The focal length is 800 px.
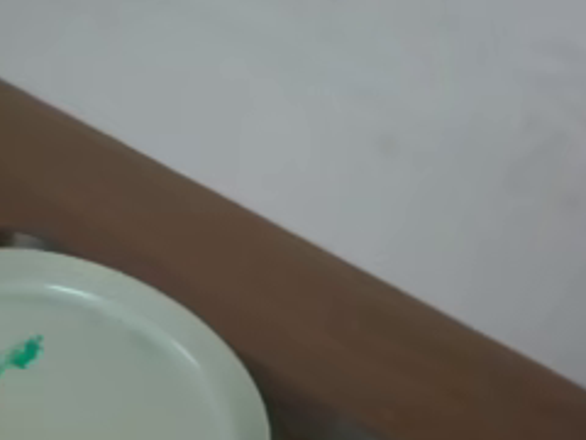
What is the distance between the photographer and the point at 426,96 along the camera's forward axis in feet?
2.046

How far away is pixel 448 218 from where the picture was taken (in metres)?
0.648

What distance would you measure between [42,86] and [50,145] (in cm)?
9.3

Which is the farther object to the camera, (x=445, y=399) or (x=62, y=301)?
(x=445, y=399)

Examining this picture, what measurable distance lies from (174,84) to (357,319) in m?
0.242

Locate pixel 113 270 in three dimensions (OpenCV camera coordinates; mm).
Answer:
(-114, 32, 493)

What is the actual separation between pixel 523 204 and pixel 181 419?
345 mm

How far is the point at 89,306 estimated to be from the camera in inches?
17.13

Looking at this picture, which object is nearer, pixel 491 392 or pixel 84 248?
pixel 84 248

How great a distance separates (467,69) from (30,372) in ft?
1.291

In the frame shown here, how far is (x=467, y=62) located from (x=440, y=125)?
49 mm

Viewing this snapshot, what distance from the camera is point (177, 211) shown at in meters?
0.607

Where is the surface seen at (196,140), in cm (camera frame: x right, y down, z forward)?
(-8.3, -6.7, 66.8)

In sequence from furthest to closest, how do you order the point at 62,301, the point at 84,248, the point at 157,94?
the point at 157,94
the point at 84,248
the point at 62,301

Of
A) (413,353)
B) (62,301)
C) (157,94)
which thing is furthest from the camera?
(157,94)

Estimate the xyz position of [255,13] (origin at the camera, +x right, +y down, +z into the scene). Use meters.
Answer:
(-0.032, -0.161, 0.628)

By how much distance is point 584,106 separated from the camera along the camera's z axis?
607 millimetres

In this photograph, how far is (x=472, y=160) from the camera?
632 mm

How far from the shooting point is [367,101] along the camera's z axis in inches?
24.92

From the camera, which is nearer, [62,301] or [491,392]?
[62,301]

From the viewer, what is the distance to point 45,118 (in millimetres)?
654

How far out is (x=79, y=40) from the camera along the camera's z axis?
0.660 metres

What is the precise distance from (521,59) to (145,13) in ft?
0.937
